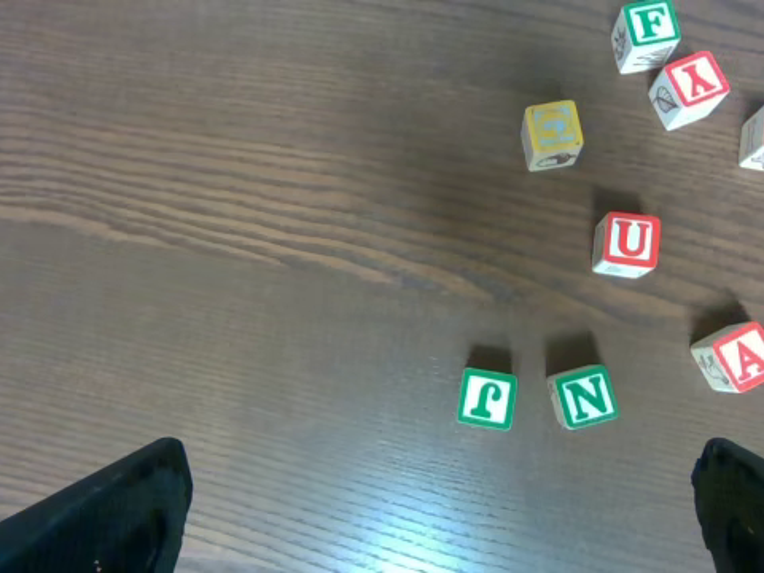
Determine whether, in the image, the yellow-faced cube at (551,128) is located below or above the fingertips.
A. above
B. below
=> A
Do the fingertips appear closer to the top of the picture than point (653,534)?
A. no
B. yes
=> B
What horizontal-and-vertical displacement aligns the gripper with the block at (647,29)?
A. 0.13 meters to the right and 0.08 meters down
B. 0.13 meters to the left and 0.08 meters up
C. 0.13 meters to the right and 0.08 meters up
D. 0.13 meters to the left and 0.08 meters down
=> C
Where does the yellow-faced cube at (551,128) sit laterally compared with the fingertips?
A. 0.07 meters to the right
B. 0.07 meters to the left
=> A
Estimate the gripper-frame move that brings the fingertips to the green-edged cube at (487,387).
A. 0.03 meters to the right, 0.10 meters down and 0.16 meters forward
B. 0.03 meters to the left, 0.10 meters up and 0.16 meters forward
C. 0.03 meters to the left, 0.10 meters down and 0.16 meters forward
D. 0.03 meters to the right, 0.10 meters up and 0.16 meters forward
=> A
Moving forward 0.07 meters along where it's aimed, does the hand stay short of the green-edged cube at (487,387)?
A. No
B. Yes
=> B
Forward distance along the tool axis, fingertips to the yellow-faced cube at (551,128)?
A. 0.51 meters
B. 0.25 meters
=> B
